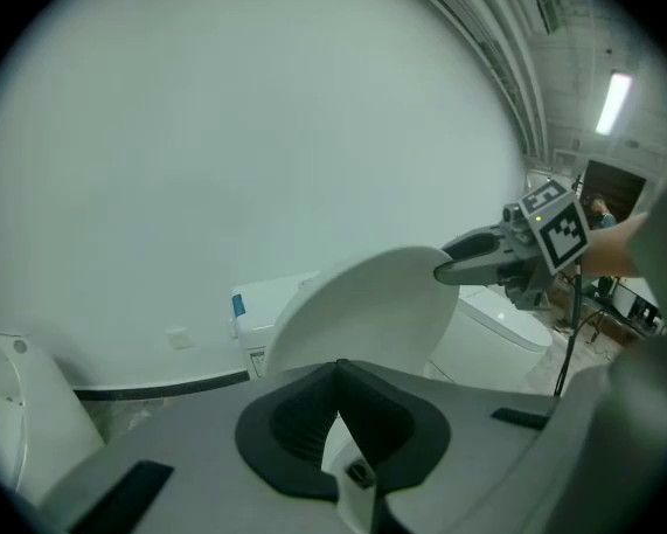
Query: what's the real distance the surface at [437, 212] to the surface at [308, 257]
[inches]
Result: Around 34.9in.
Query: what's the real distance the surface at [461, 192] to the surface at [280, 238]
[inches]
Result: Around 52.4in.
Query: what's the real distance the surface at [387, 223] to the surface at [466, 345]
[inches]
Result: Around 29.8in.
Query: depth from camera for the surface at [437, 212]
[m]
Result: Around 1.020m.
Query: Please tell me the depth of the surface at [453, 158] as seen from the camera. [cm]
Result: Around 94.2cm.
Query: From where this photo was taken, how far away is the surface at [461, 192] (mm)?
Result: Around 1106mm.
